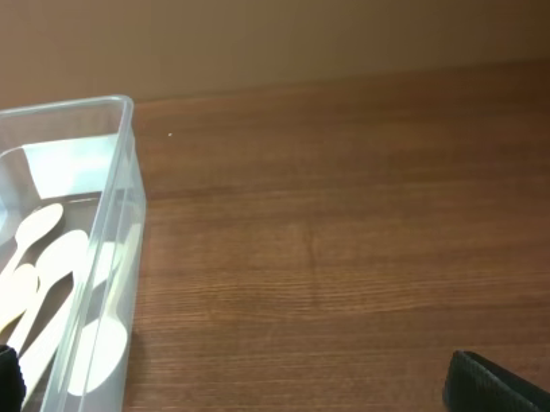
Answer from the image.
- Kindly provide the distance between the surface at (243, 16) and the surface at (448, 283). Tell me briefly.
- The surface at (243, 16) and the surface at (448, 283) sit about 39.4 cm from each other.
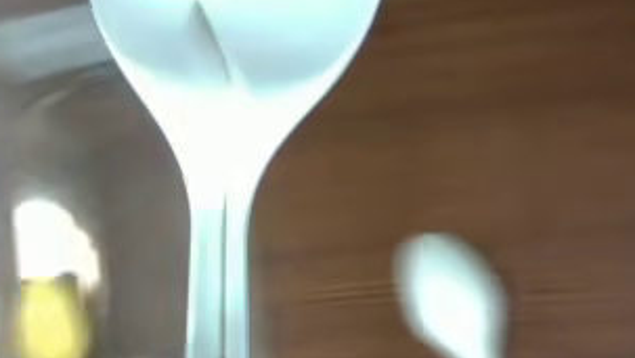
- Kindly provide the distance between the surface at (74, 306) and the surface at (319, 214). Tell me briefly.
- The surface at (74, 306) and the surface at (319, 214) sit about 12.4 cm from each other.
